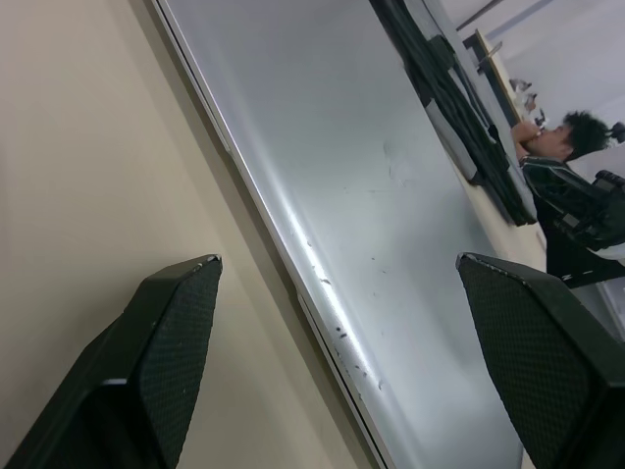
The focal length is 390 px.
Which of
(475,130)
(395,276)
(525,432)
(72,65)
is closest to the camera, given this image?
(525,432)

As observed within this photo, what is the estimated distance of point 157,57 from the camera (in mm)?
118

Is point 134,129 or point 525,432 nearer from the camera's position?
point 525,432

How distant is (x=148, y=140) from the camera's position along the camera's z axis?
0.105 m

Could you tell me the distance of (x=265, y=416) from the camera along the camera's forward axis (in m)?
0.099

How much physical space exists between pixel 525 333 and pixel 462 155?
30.8cm

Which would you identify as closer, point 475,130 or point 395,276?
point 395,276

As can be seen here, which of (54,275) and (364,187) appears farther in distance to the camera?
(364,187)

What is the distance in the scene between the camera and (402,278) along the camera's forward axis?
157 millimetres

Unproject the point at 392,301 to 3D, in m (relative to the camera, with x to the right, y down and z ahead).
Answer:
(0.030, 0.025, 0.145)

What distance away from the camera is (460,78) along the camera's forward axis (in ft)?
1.392

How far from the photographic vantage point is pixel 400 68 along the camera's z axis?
0.918ft

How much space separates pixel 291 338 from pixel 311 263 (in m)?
0.025

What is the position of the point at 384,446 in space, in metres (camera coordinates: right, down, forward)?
(0.023, 0.067, 0.121)

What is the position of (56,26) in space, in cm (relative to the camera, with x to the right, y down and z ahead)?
(-6.7, -5.4, 9.9)

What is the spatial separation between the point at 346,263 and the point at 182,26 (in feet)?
0.316

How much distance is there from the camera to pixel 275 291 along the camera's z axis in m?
0.117

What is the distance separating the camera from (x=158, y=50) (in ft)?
0.390

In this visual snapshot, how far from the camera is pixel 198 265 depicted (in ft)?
0.302

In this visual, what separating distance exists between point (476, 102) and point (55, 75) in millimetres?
433

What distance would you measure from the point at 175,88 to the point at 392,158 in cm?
11.2

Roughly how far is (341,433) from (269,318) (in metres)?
0.041

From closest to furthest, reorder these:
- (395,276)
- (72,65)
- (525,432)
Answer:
(525,432) < (72,65) < (395,276)
